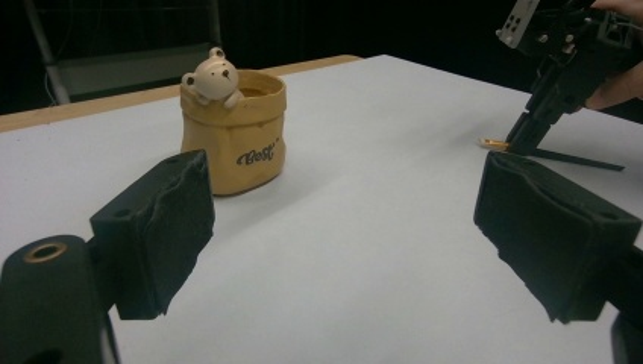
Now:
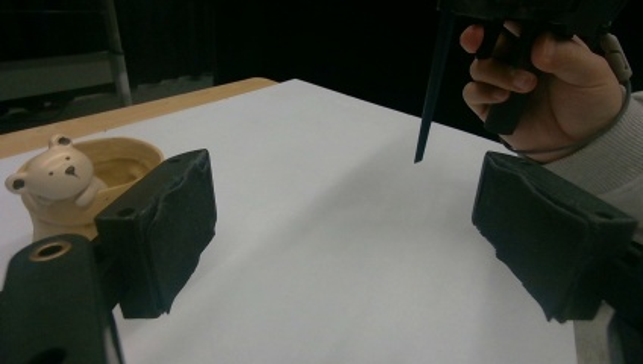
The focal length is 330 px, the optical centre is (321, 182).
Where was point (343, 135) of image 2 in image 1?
[436, 98]
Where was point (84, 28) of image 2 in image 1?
[192, 21]
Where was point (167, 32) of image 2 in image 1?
[259, 24]
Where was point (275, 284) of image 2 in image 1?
[375, 204]
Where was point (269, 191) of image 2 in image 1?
[365, 137]
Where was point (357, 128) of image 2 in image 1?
[450, 92]
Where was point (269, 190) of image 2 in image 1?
[365, 136]
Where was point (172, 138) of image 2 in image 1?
hidden
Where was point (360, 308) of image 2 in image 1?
[458, 231]
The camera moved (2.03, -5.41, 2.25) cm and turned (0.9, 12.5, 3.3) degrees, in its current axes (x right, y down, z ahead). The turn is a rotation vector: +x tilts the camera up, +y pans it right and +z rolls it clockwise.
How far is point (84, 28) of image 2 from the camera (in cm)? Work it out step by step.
In image 1: (192, 21)
Lens distortion: small
With the camera's turn undone = (192, 21) rotated by (-0.9, -12.5, -3.3) degrees = (91, 19)
Parallax in y = 19 - 28 = -9 px, too small to triangulate
Depth ≈ 163.9 cm
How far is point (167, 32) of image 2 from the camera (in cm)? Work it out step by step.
In image 1: (259, 24)
Lens distortion: small
With the camera's turn undone = (259, 24) rotated by (-0.9, -12.5, -3.3) degrees = (171, 26)
Parallax in y = 26 - 32 = -6 px, too small to triangulate
Depth ≈ 222.2 cm
